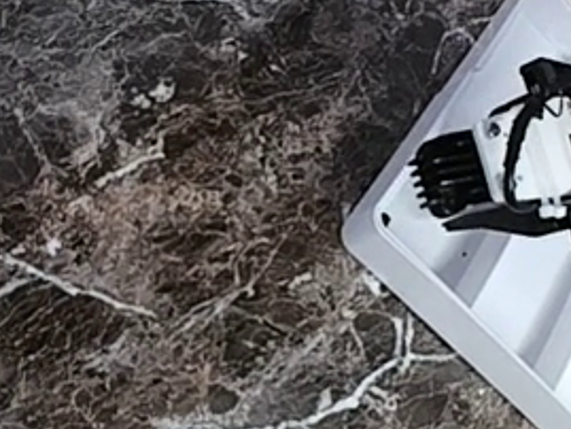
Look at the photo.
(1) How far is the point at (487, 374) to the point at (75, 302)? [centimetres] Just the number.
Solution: 24.8
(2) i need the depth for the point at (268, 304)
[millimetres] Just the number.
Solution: 395
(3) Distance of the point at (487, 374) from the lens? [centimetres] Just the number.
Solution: 43.2
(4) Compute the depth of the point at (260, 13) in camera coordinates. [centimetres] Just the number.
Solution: 44.5
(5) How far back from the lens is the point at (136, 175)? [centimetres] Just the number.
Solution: 38.5
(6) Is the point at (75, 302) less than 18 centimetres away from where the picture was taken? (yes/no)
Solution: no
